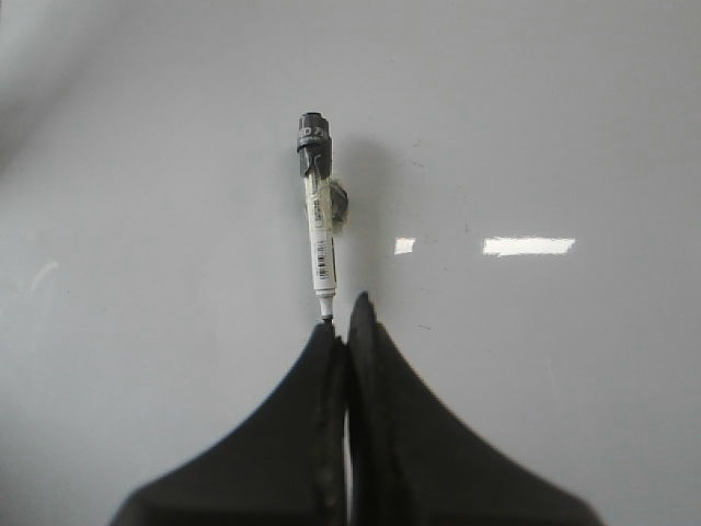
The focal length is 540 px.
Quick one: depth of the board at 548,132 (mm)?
364
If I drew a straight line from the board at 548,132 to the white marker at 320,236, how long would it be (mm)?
194
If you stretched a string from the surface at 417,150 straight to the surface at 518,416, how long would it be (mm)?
186
